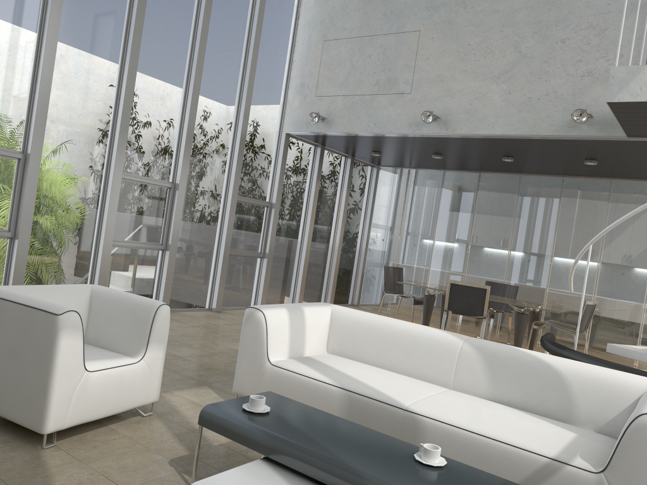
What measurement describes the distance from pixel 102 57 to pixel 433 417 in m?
5.11

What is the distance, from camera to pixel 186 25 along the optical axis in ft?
22.3

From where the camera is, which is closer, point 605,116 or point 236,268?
point 605,116

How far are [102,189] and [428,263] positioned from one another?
5746 millimetres

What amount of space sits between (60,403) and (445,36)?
6061 mm

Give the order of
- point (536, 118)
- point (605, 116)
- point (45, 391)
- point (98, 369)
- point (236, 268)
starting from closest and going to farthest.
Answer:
point (45, 391)
point (98, 369)
point (605, 116)
point (536, 118)
point (236, 268)

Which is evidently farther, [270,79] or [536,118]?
[270,79]

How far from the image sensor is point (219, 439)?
3221 mm

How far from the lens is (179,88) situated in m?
6.84

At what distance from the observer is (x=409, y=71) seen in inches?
284

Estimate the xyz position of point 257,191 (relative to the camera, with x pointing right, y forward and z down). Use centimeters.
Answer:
(-97, 819, -74)

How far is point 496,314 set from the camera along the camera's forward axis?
359 inches

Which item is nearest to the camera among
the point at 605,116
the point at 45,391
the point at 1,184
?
the point at 45,391

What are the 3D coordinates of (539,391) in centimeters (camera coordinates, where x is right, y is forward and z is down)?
(129, 335, 89)

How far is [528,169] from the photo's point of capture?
8.53 m

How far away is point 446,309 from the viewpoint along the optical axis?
23.9 ft

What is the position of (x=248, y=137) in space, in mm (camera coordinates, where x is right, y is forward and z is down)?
(-1056, 7903, -1475)

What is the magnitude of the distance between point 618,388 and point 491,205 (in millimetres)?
6396

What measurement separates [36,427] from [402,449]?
1.79 m

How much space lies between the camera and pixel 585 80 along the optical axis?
5984 mm

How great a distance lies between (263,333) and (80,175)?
11.1 feet

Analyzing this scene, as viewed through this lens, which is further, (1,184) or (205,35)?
(205,35)

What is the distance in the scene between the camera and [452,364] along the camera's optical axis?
3.68 meters
